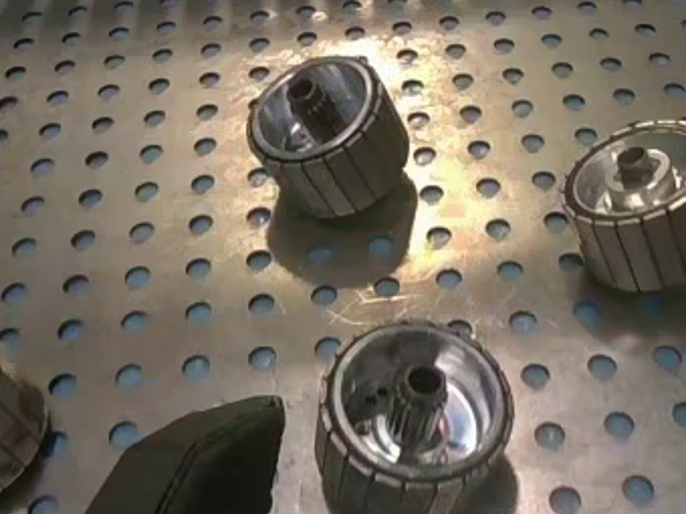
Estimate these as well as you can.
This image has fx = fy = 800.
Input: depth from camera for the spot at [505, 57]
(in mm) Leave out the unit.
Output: 256
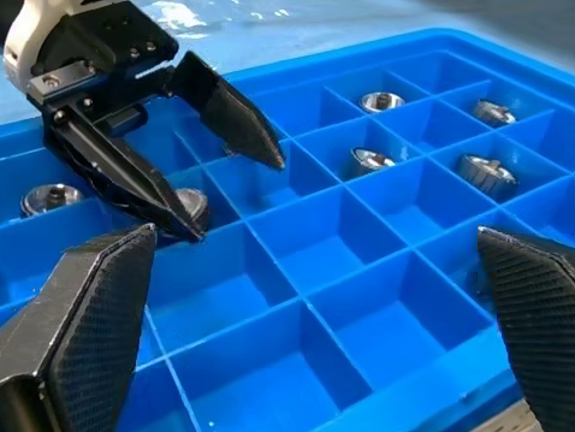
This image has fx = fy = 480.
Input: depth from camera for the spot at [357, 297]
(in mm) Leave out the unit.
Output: 200
